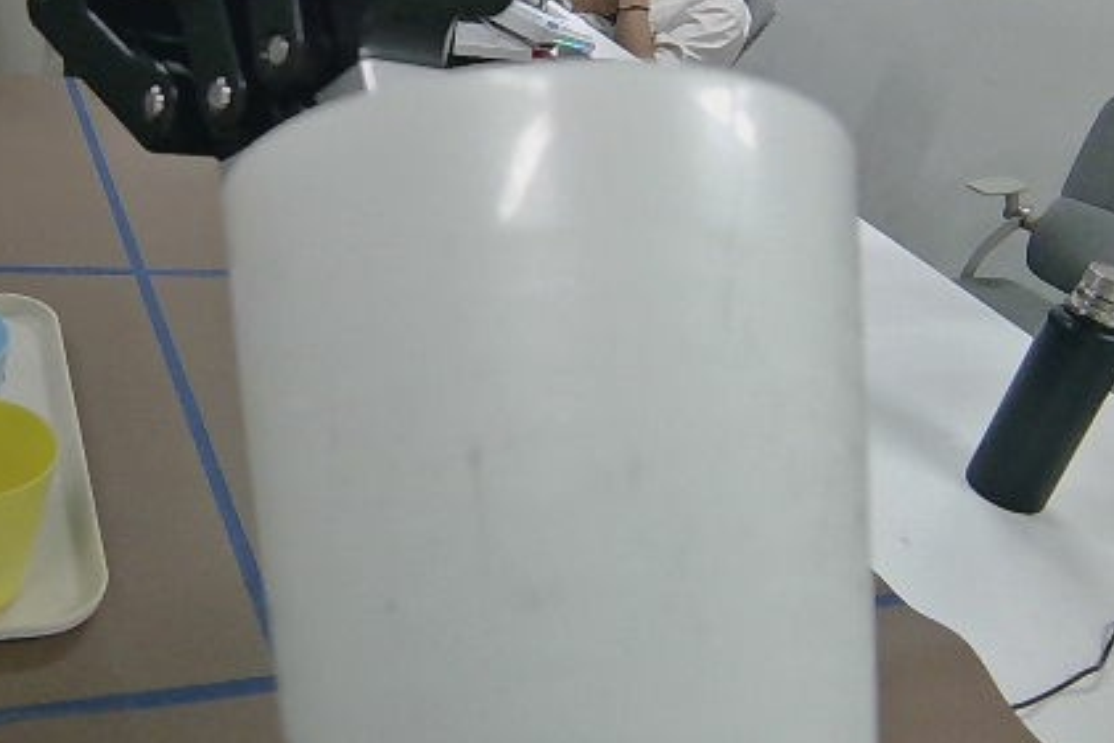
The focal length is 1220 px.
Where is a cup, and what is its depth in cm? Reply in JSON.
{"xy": [564, 501], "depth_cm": 12.0}
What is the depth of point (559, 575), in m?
0.12
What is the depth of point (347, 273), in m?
0.13
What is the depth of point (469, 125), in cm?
12.4
